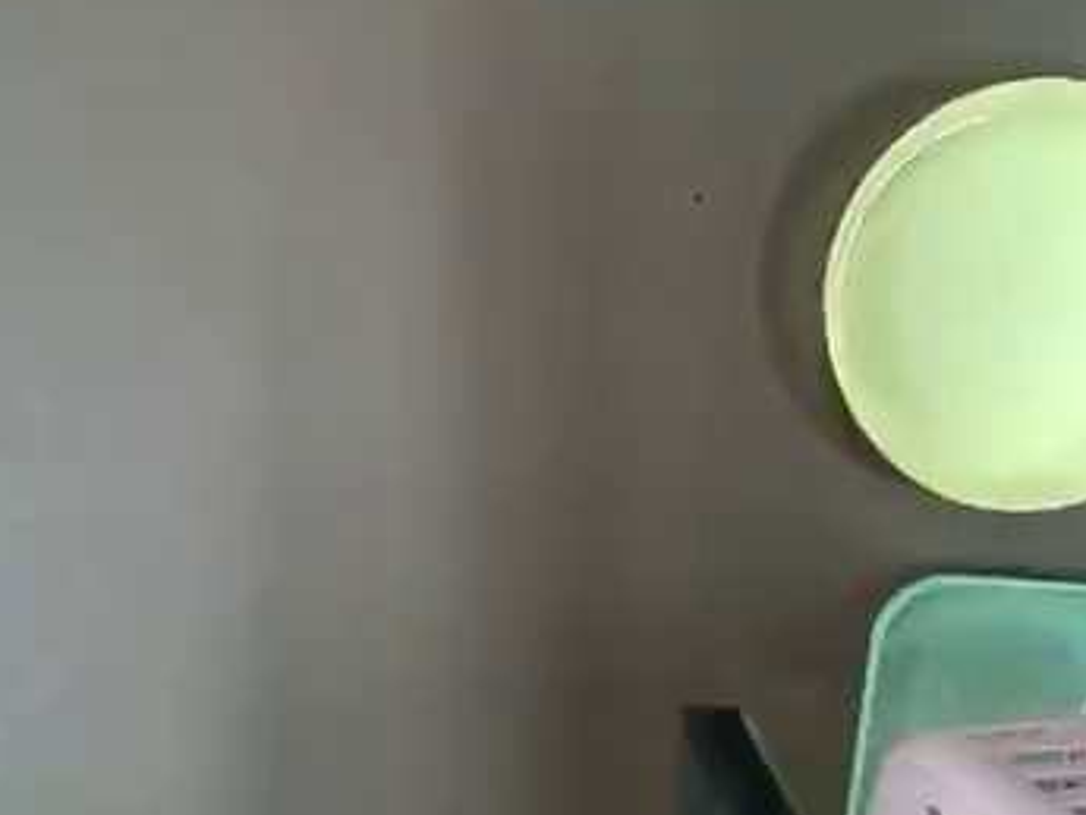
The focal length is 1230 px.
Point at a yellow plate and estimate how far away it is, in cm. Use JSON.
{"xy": [1034, 297], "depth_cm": 53.2}
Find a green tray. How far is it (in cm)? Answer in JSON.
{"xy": [971, 649], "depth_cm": 54.8}
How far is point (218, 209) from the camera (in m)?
0.517
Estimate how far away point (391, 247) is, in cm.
52.1
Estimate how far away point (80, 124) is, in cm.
51.1
